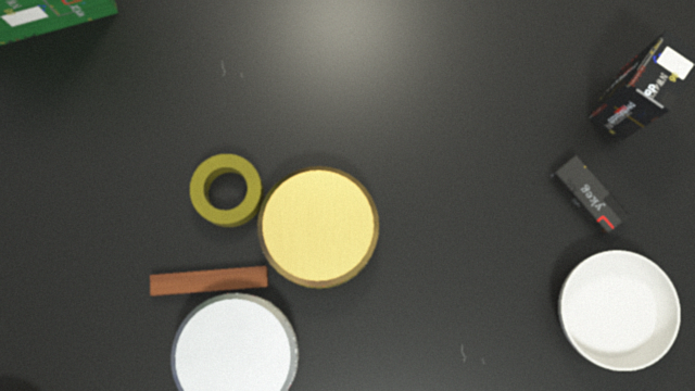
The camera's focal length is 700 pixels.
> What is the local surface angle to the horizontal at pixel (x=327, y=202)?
About 0 deg.
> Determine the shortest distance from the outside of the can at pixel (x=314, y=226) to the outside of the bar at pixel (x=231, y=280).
About 4 millimetres.
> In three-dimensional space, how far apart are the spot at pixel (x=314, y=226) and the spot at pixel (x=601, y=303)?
About 215 millimetres.
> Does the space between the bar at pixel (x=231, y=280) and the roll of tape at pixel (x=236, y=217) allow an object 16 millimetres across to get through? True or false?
True.
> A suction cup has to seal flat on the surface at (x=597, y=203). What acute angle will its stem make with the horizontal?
About 90 deg.
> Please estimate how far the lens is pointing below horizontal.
About 80 deg.
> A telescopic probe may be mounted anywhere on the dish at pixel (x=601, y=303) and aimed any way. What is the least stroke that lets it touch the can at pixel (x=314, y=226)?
About 134 millimetres.
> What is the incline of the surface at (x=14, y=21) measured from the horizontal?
About 90 deg.
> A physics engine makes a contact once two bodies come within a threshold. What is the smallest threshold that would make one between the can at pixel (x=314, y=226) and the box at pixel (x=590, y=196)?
About 136 millimetres.
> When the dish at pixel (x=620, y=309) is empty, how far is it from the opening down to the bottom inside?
About 21 millimetres.
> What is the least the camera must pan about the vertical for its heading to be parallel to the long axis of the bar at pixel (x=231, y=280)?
About 84 deg.
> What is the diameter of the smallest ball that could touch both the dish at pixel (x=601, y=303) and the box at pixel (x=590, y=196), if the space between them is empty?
About 16 millimetres.
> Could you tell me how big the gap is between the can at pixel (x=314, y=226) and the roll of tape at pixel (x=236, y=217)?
About 5 millimetres.
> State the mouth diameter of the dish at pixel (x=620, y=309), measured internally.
About 79 millimetres.
